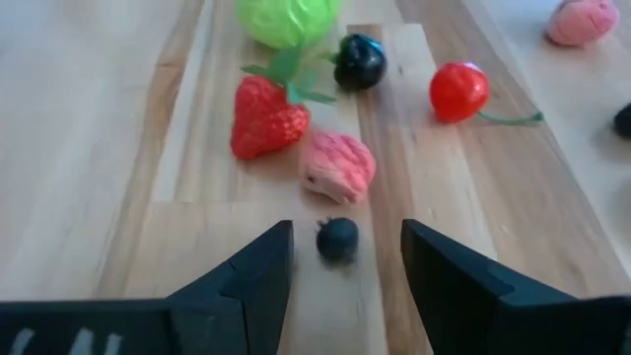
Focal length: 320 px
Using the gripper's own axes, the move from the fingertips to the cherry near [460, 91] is 47 mm to the right, 43 mm up and 42 mm forward.
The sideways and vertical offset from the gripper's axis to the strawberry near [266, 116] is 31 mm to the left and 35 mm up.
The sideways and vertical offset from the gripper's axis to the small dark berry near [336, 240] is 5 mm to the left and 1 mm down.
